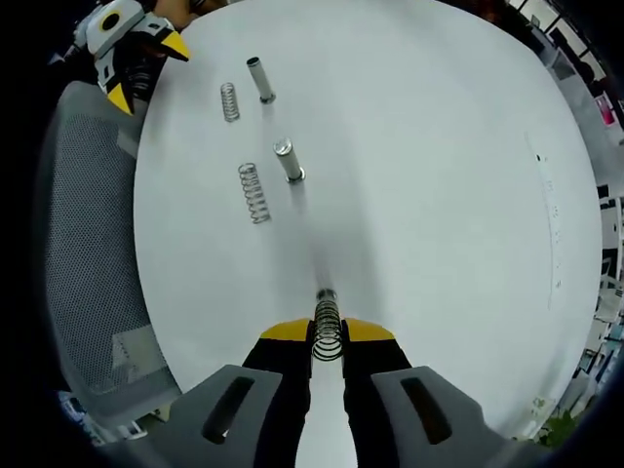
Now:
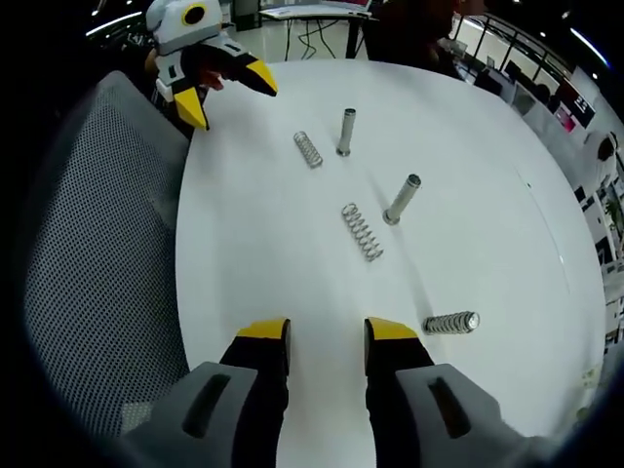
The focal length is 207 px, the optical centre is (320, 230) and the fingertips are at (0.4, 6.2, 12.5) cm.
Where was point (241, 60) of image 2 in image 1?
[158, 38]
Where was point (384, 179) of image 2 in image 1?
[304, 132]
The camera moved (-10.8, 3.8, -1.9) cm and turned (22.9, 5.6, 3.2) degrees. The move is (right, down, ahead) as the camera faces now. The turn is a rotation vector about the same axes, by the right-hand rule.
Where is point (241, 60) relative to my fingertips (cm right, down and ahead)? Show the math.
Match in image 1: (158, 38)
Lens distortion: too large to triangulate
Estimated depth ≈ 14.6 cm
Right of the camera ≈ -8.1 cm
Down from the camera ≈ -17.4 cm
Offset = (right, down, depth) − fingertips = (-8.1, -17.4, 14.6) − (0.4, 6.2, 12.5) = (-8.5, -23.6, 2.1) cm
Between the fingers? no
